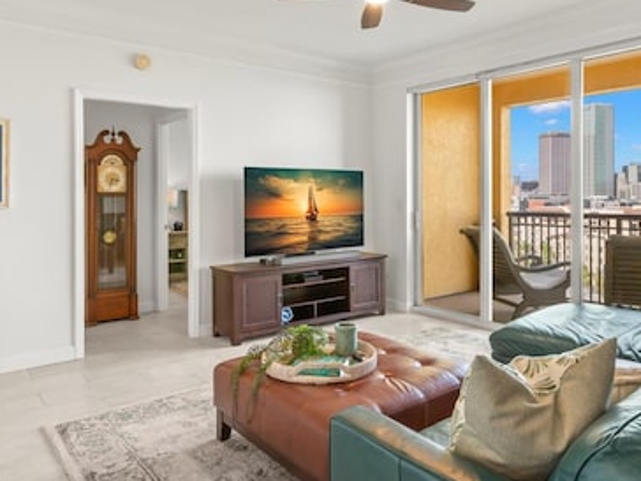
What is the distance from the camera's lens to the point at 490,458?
1.24 metres

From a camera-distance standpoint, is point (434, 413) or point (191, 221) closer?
point (434, 413)

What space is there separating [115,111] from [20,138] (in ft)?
5.73

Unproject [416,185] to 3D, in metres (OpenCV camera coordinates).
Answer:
(1.04, -0.60, 5.76)

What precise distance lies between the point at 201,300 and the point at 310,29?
8.47 feet

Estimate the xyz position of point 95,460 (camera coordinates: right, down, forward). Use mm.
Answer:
(-1047, 1022, 2728)

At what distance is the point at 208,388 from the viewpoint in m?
3.66

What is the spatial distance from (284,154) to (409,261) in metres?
1.75

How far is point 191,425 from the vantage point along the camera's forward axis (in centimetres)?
308

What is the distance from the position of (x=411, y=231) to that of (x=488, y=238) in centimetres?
100

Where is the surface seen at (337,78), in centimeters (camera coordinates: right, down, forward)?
(19, -176, 571)

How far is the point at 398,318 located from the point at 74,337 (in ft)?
9.59

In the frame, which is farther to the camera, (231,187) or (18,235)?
(231,187)

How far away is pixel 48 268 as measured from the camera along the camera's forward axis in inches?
167

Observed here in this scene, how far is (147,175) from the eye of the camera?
234 inches

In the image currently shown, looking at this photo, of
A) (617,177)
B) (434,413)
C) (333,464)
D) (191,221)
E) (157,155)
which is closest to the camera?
(333,464)

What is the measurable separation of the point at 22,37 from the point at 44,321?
6.89 ft

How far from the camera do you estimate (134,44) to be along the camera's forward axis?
444 cm

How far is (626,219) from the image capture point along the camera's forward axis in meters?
4.09

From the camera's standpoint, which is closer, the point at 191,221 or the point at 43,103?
the point at 43,103

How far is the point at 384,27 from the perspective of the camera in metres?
4.48

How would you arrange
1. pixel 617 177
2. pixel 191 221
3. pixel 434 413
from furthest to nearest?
pixel 191 221 > pixel 617 177 > pixel 434 413

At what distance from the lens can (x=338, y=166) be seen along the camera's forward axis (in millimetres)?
5813
